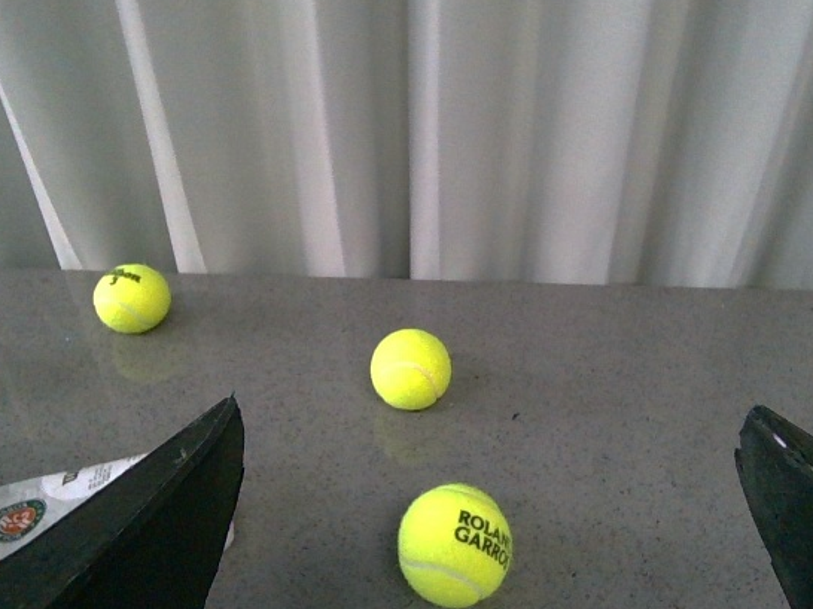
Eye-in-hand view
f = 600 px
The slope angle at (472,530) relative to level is 26 degrees.
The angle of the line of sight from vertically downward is 59 degrees.
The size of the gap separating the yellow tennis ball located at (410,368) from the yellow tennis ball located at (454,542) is 4.8 inches.
